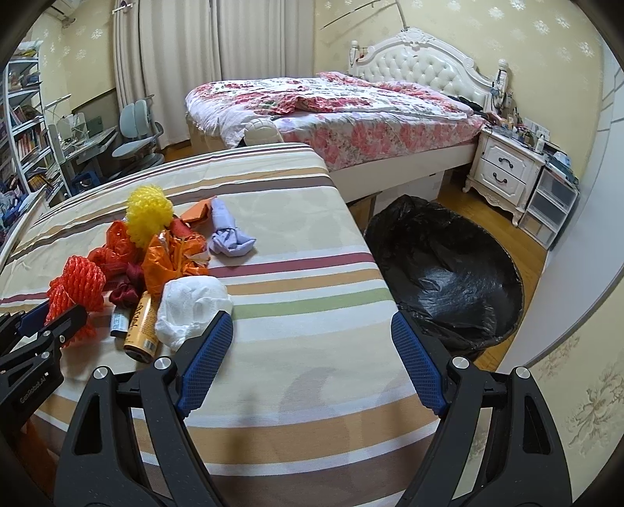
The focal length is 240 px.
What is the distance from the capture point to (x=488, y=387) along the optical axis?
5.5cm

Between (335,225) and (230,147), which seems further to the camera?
(230,147)

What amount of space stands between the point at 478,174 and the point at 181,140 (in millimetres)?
3003

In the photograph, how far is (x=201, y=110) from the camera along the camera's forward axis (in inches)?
38.81

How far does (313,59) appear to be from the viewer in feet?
8.15

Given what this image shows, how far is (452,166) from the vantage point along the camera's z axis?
132.2cm

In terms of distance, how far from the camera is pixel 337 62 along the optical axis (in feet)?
8.02

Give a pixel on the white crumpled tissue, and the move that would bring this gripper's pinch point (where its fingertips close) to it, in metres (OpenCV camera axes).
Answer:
[191, 308], offset (-0.073, -0.003, -0.001)

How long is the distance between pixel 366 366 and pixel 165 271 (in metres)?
0.14

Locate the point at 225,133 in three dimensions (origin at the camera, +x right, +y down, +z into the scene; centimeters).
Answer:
(-26.5, -35.7, 63.1)

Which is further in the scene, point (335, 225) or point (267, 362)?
point (335, 225)

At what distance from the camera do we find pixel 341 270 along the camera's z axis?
0.647 ft

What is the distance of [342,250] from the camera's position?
0.701 ft

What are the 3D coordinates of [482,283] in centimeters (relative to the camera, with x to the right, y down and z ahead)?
(28.5, 5.4, 32.9)

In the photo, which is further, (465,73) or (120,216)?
(465,73)

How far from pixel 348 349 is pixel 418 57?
2.57 meters

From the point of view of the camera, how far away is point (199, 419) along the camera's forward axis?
0.347 feet

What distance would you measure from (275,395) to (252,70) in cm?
312.9
